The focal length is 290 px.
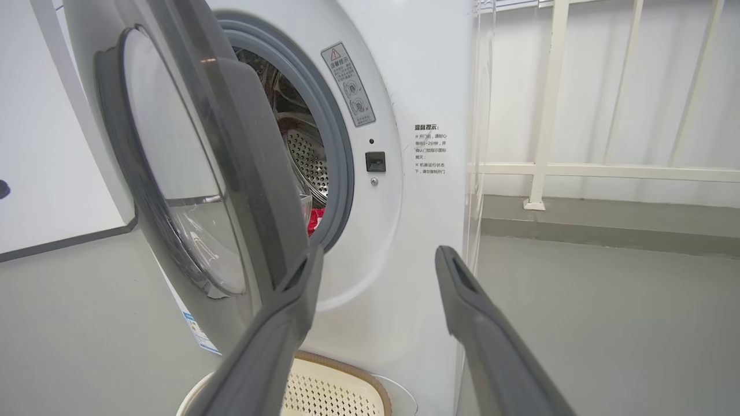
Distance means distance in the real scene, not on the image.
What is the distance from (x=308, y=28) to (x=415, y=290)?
12.49 inches

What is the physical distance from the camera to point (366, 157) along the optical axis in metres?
0.32

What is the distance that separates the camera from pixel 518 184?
124.4 cm

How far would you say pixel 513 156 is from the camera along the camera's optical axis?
1.21 meters

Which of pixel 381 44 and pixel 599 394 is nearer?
pixel 381 44

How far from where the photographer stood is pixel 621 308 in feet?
2.38

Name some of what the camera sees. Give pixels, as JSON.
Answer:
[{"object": "steel drum", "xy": [310, 161]}]

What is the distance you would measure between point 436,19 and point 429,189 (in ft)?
0.48

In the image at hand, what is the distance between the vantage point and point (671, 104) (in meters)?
0.95

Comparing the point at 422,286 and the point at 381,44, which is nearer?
the point at 381,44

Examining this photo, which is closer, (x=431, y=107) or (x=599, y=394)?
(x=431, y=107)

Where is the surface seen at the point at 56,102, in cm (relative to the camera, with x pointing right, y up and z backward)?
(-148.4, 59.6, -125.4)

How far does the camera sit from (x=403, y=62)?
25.2 cm

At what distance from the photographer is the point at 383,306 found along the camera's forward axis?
1.275 ft

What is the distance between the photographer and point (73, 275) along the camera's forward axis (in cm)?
118.4

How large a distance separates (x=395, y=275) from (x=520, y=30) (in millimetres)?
1193

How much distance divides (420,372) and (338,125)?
36.5 centimetres

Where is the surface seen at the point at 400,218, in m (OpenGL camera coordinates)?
(0.035, 0.012, -0.320)
